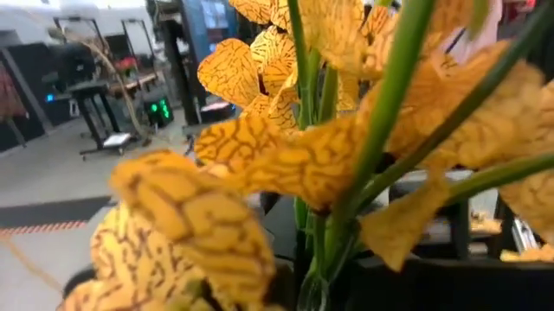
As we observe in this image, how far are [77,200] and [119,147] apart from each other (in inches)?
53.63

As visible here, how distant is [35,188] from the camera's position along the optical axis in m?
3.476

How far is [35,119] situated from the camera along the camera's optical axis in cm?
509.5

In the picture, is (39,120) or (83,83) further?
(39,120)

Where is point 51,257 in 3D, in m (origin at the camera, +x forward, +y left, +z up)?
(2.197, 1.804, -0.791)

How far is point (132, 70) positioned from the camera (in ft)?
16.082

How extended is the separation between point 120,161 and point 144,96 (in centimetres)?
158.2

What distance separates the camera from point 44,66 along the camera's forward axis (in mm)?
4678

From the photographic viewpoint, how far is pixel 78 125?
5.634m

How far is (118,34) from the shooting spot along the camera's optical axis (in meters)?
4.857

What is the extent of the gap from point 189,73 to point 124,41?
4847 millimetres

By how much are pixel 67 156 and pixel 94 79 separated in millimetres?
1381

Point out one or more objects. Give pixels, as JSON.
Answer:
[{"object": "yellow blossoms", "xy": [286, 164]}]

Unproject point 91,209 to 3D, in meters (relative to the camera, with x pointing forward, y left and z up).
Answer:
(2.802, 1.895, -0.518)

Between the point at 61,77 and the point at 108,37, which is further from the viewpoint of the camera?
the point at 108,37

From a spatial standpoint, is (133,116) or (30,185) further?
(133,116)

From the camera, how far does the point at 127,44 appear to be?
196.36 inches

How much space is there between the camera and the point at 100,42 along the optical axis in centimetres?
460.5
